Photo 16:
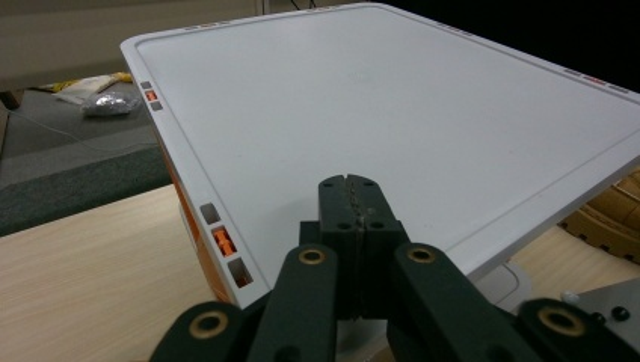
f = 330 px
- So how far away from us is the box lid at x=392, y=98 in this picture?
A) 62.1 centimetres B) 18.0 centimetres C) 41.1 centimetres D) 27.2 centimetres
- B
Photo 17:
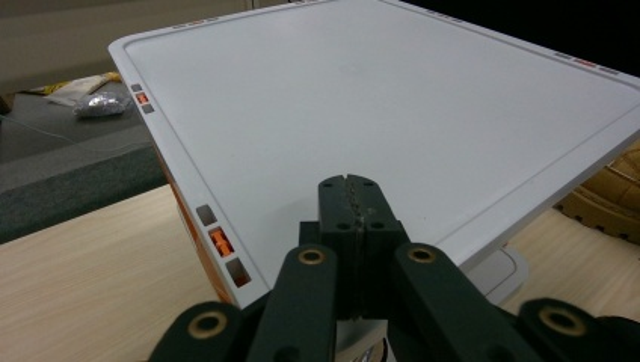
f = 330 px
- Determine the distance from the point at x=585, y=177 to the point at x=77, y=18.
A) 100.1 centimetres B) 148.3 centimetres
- B
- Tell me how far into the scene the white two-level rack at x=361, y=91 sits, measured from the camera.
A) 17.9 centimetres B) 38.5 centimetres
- A
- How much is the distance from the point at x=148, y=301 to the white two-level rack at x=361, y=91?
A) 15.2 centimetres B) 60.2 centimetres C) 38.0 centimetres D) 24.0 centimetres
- D
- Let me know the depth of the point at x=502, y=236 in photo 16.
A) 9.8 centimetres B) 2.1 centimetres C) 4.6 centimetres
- A
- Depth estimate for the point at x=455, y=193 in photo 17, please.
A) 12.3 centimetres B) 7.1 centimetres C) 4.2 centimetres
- A
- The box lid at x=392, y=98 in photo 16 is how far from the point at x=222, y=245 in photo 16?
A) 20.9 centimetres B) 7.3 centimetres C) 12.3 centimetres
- C
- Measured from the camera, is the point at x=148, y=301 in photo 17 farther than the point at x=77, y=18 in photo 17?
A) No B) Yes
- A
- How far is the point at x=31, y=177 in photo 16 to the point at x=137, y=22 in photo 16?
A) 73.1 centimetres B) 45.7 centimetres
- A
